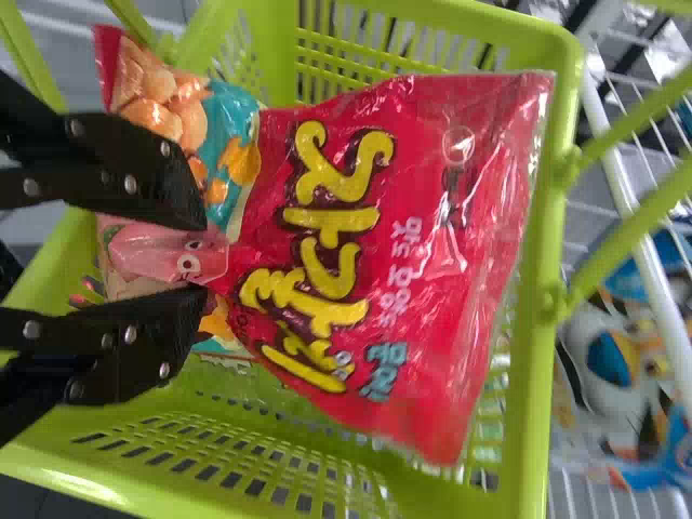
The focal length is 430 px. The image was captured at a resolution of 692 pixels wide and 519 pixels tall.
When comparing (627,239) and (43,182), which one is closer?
(43,182)

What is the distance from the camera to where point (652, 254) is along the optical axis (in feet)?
0.798

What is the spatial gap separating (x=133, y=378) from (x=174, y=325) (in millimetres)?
25

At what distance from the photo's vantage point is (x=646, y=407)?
35.9cm

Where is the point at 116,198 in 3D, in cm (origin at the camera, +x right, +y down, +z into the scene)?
(-7.2, -1.8, 13.0)

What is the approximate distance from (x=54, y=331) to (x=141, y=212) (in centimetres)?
5.2

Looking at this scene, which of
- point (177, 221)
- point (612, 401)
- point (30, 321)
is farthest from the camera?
point (612, 401)

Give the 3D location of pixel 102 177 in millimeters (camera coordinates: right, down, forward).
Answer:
(-71, -23, 121)

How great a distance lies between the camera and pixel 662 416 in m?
0.349

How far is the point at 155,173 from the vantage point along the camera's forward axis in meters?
0.144

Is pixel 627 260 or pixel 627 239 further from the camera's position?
pixel 627 260

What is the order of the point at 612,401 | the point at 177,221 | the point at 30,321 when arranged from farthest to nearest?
the point at 612,401 > the point at 177,221 > the point at 30,321

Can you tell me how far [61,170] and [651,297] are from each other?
275 mm

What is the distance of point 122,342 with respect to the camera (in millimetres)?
127

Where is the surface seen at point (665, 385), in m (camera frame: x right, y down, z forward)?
(0.261, 0.107, 0.350)

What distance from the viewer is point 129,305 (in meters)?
0.141

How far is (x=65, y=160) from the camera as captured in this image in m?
0.117

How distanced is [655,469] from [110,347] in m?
0.433

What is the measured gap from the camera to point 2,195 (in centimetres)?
9.8

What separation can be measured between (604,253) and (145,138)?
197mm

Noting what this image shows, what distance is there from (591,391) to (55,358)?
1.415 feet

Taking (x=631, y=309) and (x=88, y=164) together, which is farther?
(x=631, y=309)

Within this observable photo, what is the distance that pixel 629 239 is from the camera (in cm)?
18.5
